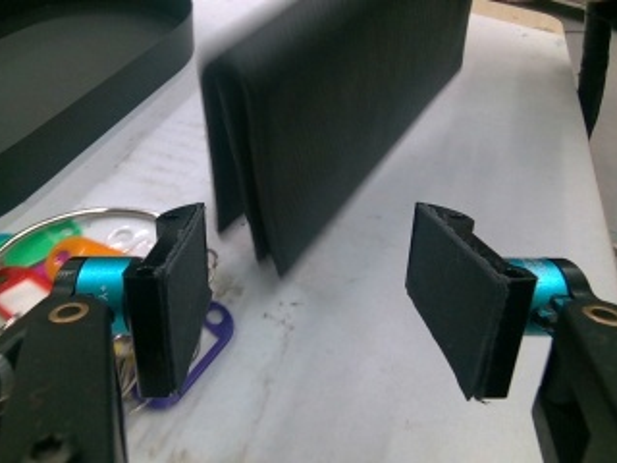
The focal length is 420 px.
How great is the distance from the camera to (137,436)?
0.451 ft

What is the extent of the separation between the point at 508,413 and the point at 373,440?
55 mm

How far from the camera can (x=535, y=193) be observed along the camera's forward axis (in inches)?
10.16

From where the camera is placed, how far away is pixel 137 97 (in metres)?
0.256

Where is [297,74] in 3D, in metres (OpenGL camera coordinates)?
(-0.003, 0.046, -0.122)

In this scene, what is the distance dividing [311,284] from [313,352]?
33 mm

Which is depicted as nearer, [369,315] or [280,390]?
[280,390]

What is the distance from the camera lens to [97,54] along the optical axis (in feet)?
0.964

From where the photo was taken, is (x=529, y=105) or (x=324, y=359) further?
(x=529, y=105)

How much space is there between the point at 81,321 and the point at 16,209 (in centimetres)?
16.7

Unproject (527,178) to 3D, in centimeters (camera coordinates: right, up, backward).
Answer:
(13.3, 3.2, -26.7)

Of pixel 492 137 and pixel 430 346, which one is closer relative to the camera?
pixel 430 346

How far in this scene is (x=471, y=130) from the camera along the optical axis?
0.968ft

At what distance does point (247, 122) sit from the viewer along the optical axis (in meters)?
0.107

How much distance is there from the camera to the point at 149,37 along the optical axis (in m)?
0.318

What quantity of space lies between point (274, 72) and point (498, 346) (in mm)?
84

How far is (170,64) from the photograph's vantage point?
0.914 feet
